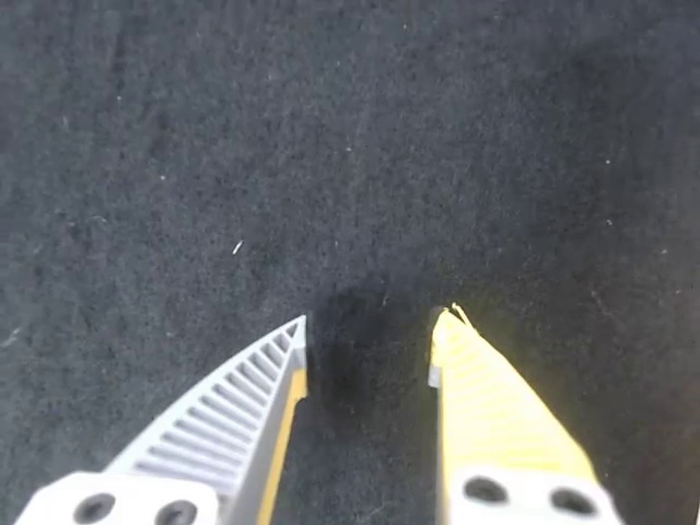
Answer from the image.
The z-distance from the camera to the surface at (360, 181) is 5.5 in.
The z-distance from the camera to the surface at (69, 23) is 5.3 in.
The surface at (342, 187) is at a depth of 5.4 in.
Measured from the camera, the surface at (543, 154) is 5.6 in away.
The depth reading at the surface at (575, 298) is 5.5 in.
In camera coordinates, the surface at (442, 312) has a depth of 5.4 in.
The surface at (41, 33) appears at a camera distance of 5.3 in.
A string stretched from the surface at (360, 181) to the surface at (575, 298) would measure 2.7 in.
